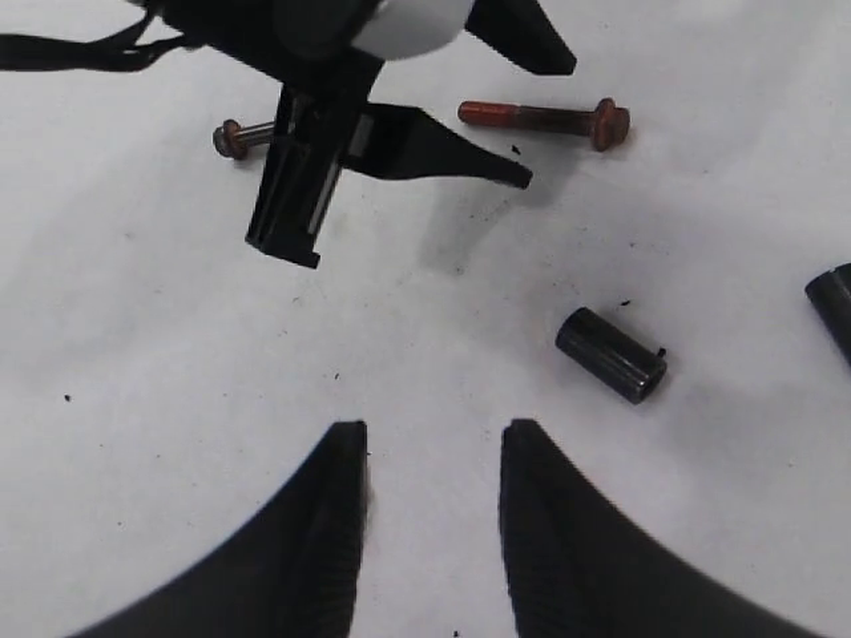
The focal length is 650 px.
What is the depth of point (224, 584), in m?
0.067
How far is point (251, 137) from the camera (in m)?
0.321
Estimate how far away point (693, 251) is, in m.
0.230
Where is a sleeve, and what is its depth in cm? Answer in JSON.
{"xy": [610, 354], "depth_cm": 21.6}
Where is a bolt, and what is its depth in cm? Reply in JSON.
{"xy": [545, 120], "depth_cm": 26.1}
